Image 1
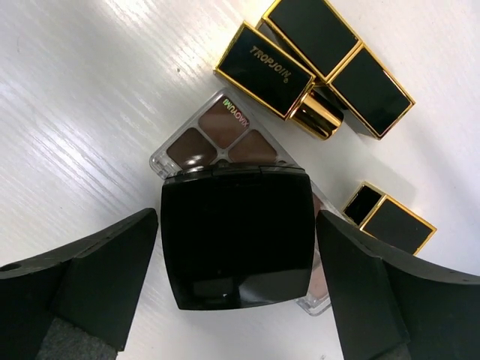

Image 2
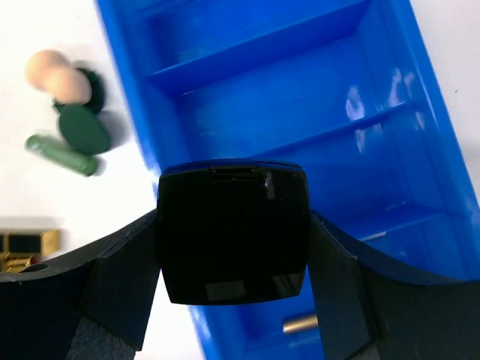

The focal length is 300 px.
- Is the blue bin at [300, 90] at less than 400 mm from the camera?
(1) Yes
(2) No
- 1
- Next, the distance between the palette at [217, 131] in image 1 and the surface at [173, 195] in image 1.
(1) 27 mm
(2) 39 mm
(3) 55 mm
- 2
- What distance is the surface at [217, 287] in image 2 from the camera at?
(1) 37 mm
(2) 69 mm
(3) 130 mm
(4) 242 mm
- 3
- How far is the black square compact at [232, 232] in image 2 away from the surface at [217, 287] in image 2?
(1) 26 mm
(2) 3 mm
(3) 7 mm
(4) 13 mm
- 1
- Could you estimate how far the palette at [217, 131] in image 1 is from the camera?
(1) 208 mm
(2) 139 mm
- 2
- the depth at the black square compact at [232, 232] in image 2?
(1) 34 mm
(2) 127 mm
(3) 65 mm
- 2
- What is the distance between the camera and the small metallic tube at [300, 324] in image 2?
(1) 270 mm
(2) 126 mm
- 1
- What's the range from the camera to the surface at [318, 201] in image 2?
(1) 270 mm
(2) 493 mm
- 1
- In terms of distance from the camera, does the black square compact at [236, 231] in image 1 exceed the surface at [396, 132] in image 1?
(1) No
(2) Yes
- 1
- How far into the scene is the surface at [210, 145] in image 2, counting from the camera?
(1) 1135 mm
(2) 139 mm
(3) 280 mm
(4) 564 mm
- 3
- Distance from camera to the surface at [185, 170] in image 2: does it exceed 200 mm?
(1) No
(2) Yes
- 1
